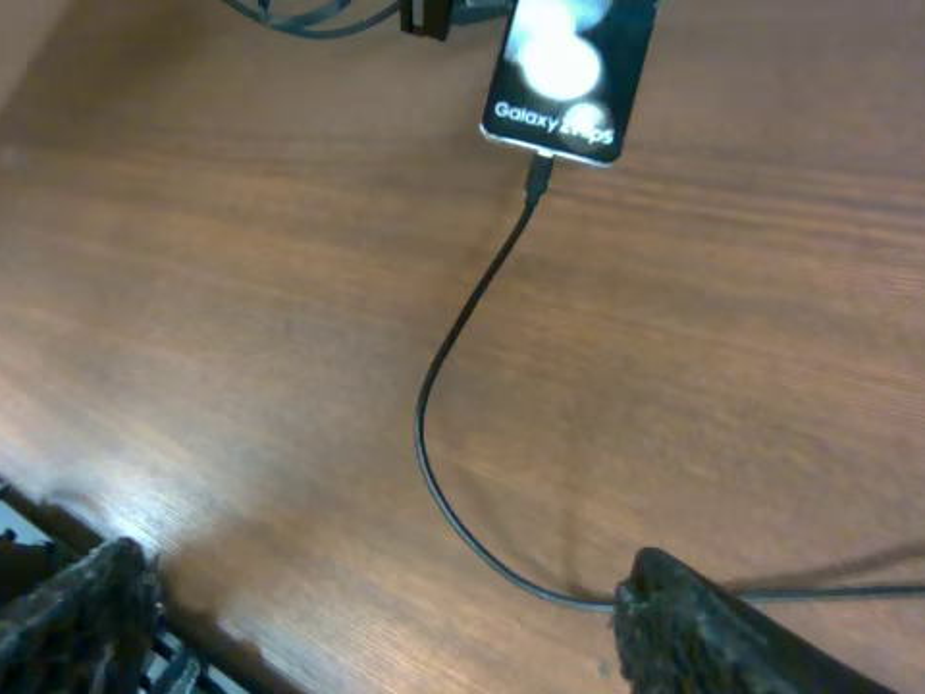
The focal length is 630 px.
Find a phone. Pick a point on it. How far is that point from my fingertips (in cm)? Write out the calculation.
Where the fingertips would meet: pixel (390, 575), depth ~ 9.5 cm
Phone: pixel (571, 60), depth ~ 30.3 cm
Ahead = object depth - fingertip depth = 30.3 - 9.5 = 20.8 cm
Right of the fingertips ~ 8.8 cm
Down from the fingertips ~ -17.3 cm
Distance = sqrt(ahead**2 + right**2 + down**2) = sqrt(20.8**2 + 8.8**2 + (-17.3)**2) = 28.4 cm
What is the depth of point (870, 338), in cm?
28.2
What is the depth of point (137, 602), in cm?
9.1
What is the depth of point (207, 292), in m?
0.494
